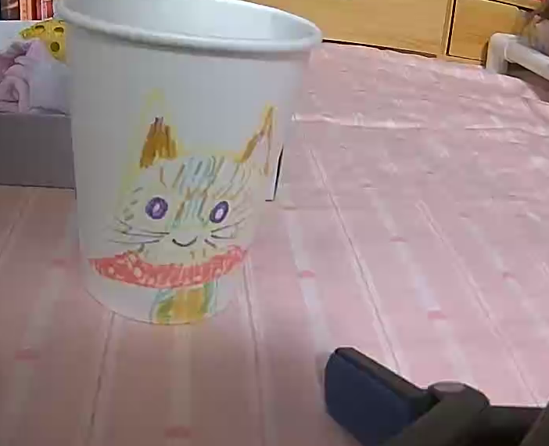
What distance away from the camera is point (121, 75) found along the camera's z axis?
0.431 feet

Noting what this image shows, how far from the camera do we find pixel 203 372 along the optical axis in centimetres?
15.8

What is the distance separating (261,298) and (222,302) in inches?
0.61

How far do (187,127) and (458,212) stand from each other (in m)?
0.171

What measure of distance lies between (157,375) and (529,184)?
0.804 ft

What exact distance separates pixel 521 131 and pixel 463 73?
5.70 inches

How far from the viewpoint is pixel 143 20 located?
0.177 meters

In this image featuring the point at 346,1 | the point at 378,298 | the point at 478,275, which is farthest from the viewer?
the point at 346,1

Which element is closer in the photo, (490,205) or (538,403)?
(538,403)

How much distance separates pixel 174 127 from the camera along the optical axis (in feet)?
0.452

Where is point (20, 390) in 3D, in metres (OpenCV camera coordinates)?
(-0.065, 0.045, 0.139)

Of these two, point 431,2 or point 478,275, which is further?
point 431,2

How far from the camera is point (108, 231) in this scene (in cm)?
15.9

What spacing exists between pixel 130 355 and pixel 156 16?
0.353 ft

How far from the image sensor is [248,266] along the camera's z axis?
8.16 inches

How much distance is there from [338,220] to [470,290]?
0.214 ft

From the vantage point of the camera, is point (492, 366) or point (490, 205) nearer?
point (492, 366)

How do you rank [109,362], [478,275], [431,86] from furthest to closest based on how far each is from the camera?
[431,86] > [478,275] > [109,362]

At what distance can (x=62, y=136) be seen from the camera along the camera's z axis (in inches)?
8.70

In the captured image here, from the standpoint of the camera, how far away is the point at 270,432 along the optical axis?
5.62 inches

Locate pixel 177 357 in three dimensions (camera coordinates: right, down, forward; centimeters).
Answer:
(-2.7, 3.8, 16.1)

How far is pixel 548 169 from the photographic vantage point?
13.27 inches

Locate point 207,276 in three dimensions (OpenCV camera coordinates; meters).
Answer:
(-0.019, 0.016, 0.170)
